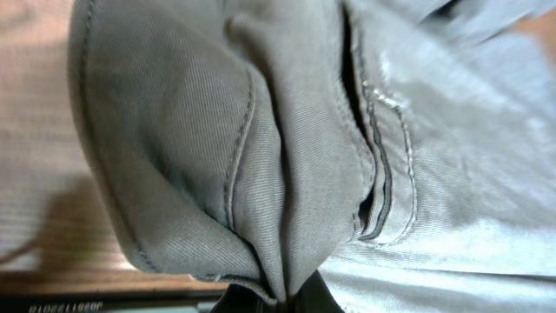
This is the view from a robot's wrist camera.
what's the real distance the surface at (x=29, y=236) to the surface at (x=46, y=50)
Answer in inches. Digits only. 5.3
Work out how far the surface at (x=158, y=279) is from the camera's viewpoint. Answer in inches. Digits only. 10.1
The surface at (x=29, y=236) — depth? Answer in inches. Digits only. 8.2
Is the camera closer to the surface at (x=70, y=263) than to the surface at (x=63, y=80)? No
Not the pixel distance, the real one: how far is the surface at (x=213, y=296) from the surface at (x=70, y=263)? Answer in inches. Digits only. 5.1
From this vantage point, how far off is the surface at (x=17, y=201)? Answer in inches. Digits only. 7.8
